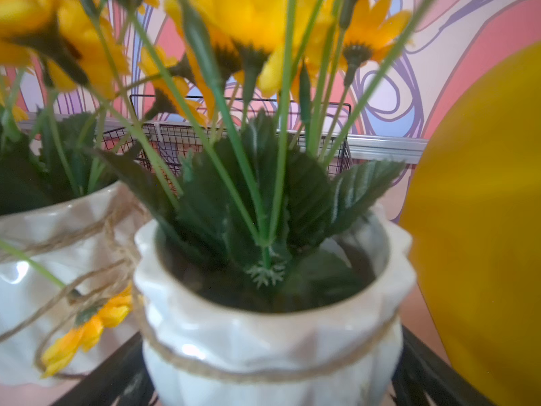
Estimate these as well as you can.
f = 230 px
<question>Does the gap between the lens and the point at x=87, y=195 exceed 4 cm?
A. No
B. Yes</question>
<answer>B.</answer>
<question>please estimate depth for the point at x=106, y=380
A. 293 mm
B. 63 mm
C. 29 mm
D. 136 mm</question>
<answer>B.</answer>
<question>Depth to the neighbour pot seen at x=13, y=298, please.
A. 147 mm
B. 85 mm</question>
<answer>B.</answer>
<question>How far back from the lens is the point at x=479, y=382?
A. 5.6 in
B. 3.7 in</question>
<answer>B.</answer>
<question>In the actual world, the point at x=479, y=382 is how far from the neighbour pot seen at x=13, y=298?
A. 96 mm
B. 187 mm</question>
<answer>B.</answer>
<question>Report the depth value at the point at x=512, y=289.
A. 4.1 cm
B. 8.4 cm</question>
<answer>B.</answer>
